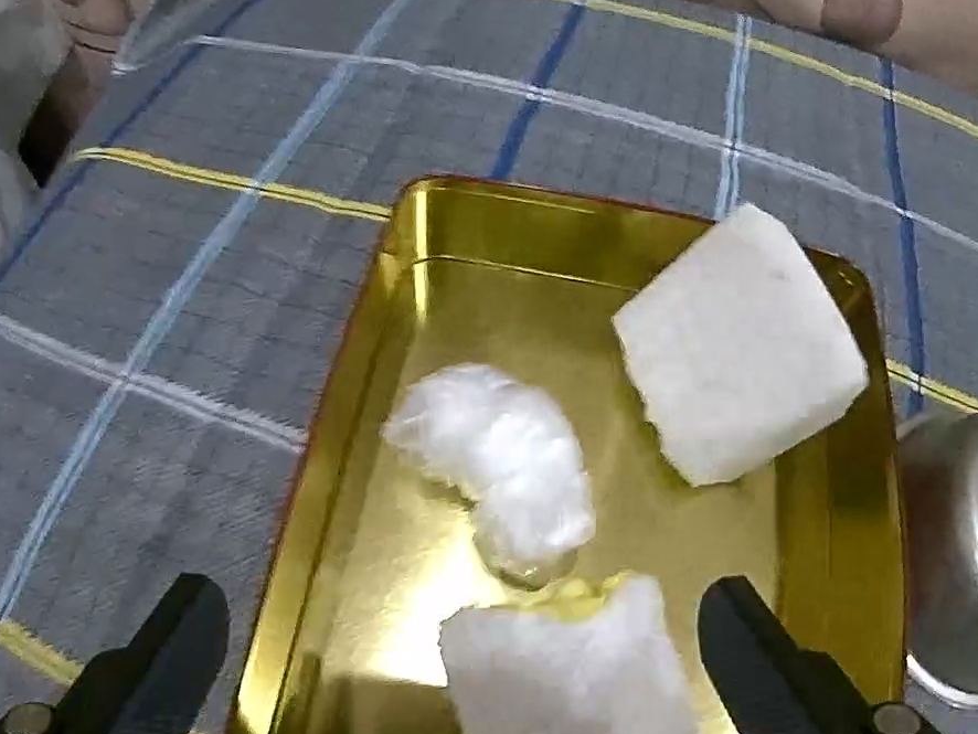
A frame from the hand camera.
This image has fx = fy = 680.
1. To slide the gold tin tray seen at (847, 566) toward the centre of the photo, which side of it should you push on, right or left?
Right
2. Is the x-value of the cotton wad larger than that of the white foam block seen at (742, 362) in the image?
No
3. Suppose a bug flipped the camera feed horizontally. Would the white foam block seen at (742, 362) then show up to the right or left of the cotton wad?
Left
